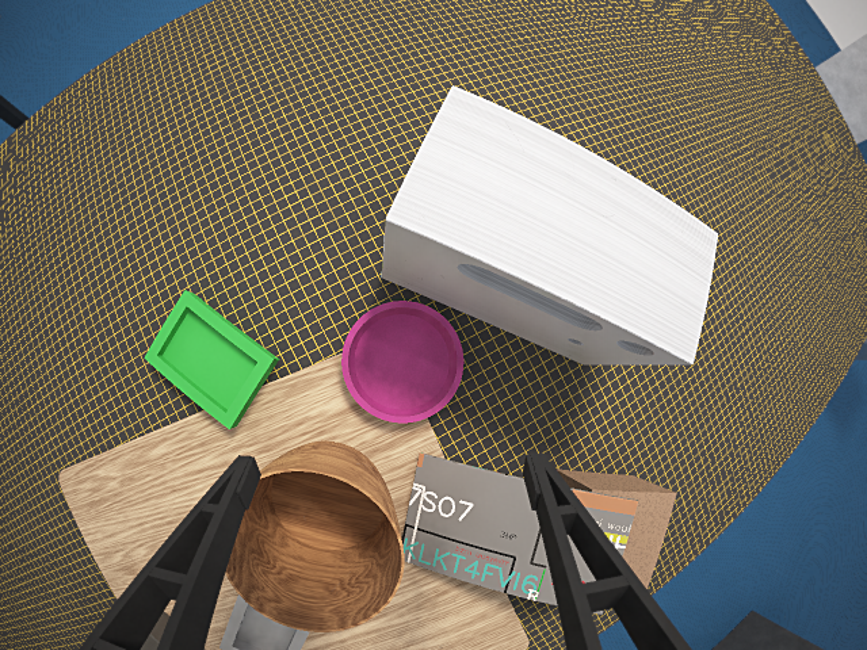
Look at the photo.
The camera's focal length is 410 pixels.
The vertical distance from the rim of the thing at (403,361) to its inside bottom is 1.1 cm.
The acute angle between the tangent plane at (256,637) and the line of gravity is 89 degrees.
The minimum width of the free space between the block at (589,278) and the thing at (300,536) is 10.9 cm.
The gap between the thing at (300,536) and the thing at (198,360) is 3.7 cm.
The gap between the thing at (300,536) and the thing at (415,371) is 2.6 cm.
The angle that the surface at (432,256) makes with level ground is 90 degrees.
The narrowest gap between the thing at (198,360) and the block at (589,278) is 8.9 cm.
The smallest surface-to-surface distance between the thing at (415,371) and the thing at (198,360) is 4.4 cm.
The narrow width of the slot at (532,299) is 2.4 cm.
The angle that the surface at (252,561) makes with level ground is 88 degrees.
